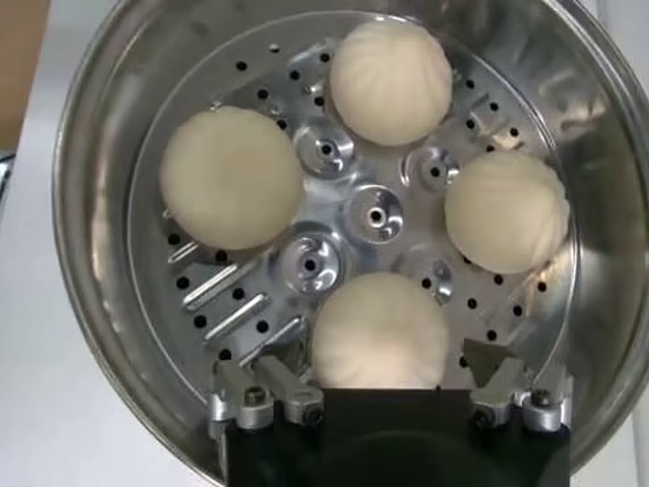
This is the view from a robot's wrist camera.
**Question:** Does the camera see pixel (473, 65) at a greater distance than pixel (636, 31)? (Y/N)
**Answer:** N.

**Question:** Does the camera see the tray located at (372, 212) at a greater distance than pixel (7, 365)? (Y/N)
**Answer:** N.

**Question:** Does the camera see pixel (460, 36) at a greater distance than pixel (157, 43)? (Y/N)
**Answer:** Y.

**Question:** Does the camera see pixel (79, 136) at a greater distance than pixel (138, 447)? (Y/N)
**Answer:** N.

